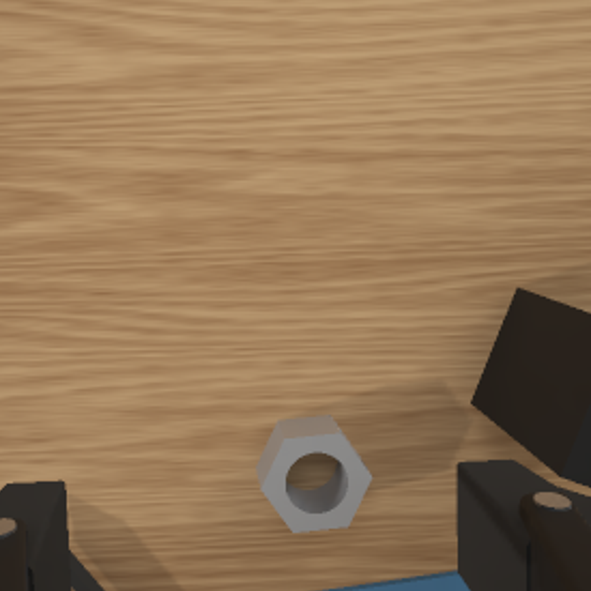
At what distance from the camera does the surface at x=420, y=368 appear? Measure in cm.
25.4 centimetres
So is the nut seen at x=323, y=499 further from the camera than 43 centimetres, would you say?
No
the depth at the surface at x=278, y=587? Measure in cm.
26.0 centimetres
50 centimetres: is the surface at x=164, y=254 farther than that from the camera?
No
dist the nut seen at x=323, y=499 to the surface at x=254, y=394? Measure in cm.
4.2 centimetres
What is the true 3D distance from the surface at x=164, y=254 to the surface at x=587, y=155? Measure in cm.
15.0 centimetres
